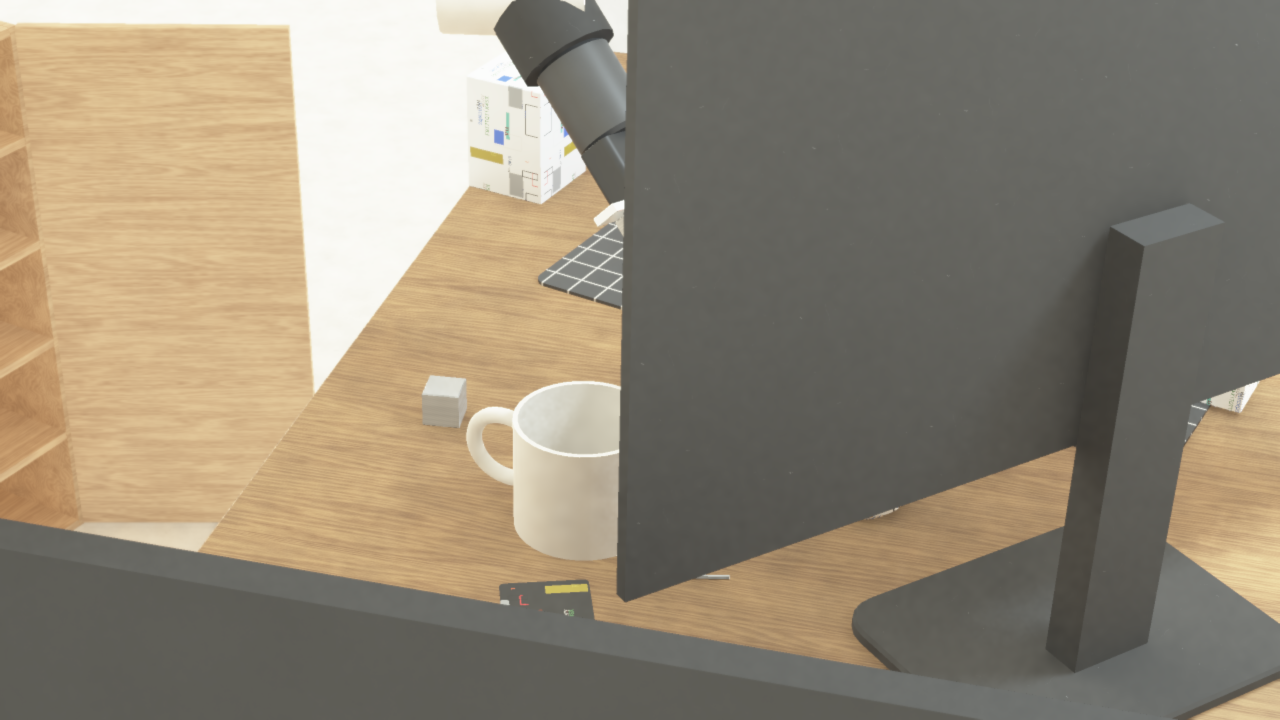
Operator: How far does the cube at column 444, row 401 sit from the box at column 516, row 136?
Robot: 1.2 ft.
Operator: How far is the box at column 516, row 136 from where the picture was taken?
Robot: 5.5 ft.
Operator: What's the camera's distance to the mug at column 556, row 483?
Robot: 4.1 ft.
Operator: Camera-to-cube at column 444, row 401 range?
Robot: 4.5 ft.
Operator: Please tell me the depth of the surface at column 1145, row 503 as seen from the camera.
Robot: 3.7 ft.
